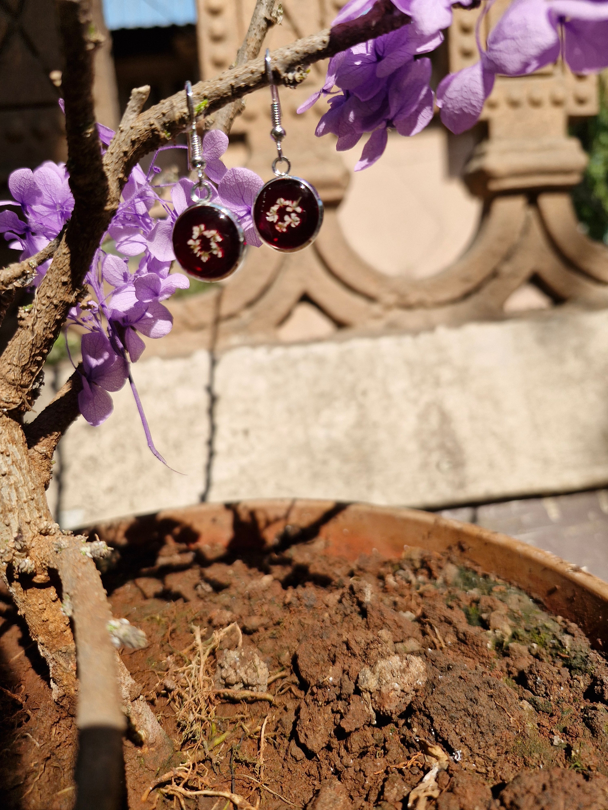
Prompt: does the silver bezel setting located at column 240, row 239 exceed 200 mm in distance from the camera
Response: No

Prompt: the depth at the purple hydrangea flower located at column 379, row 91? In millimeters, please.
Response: Roughly 133 mm

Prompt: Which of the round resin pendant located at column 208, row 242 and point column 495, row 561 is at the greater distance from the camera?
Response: Point column 495, row 561

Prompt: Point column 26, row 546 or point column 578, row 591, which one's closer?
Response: Point column 26, row 546

